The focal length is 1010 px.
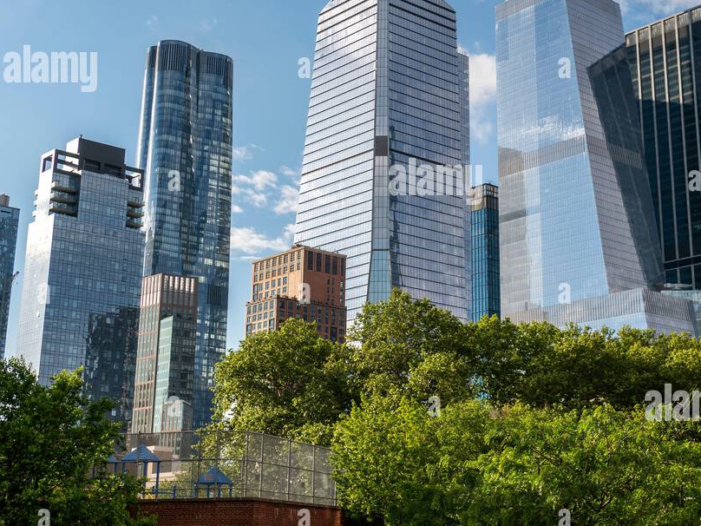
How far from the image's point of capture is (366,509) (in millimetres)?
37279

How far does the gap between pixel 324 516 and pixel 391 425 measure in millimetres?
4632

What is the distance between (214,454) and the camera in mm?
39101

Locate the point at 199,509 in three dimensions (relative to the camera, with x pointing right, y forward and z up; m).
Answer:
(-4.79, 33.39, -7.88)

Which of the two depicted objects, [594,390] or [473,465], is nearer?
[473,465]

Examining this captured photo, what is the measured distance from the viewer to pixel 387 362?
62164 mm

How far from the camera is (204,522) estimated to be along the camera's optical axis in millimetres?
33172

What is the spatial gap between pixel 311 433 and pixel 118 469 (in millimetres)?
21123

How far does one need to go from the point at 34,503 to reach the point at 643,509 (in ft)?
56.1

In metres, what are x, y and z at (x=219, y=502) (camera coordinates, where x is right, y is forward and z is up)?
(-4.15, 33.11, -7.64)

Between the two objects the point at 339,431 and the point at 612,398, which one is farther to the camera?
the point at 612,398

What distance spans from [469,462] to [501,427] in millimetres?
3788

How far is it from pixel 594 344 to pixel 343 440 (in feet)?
84.1

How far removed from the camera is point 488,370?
63.4 m

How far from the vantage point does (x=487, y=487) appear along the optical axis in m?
29.0

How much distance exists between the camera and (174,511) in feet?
111

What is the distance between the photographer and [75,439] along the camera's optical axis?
1287 inches

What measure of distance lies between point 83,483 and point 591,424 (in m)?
15.4

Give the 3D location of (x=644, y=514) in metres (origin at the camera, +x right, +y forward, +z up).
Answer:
(7.80, 26.68, -6.69)

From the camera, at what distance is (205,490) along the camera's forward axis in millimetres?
33899

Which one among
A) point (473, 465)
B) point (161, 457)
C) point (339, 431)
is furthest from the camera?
point (339, 431)

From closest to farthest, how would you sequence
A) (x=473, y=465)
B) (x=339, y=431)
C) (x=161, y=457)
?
(x=473, y=465)
(x=161, y=457)
(x=339, y=431)

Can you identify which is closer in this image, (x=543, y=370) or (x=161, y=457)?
(x=161, y=457)
